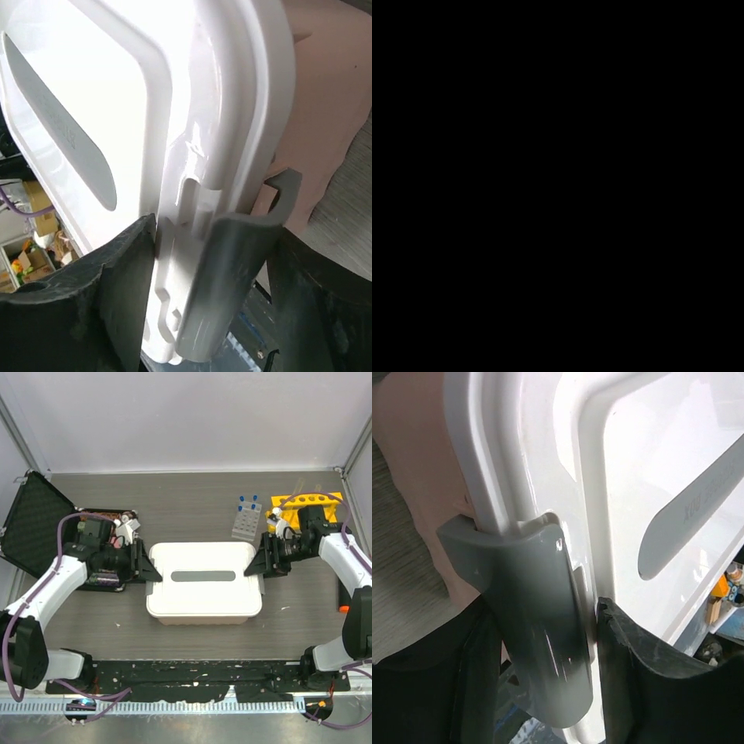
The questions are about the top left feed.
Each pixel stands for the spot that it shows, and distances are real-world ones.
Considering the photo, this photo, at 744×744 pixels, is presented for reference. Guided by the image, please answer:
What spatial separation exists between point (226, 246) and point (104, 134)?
0.259 feet

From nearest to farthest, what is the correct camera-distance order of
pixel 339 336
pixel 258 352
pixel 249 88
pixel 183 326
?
pixel 339 336 < pixel 249 88 < pixel 183 326 < pixel 258 352

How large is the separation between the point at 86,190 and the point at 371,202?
0.18 metres

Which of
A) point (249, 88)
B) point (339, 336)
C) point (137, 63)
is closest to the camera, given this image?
point (339, 336)

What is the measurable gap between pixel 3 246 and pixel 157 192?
147.52 inches

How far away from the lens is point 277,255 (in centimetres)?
12.1

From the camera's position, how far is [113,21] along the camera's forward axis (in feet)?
0.42

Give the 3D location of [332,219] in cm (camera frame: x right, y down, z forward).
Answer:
(11.3, 2.6, 25.2)

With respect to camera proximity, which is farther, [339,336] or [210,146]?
[210,146]

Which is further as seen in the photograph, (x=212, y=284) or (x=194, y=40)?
(x=212, y=284)

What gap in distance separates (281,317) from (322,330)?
0.05 metres

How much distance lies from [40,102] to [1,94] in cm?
9.6

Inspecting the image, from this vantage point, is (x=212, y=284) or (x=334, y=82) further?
(x=334, y=82)

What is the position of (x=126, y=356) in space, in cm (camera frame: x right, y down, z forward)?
(-1.8, 5.2, 10.5)

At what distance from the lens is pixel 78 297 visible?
0.229 ft

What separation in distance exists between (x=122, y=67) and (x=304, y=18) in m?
0.07

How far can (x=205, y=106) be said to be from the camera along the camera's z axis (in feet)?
0.32

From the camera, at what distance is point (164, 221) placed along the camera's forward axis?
5.17 inches

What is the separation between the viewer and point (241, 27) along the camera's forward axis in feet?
0.28

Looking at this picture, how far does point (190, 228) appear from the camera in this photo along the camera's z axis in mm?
121

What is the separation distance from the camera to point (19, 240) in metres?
3.52

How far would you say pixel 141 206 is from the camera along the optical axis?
5.67 inches

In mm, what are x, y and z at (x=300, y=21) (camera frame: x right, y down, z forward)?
(44, -64, 128)
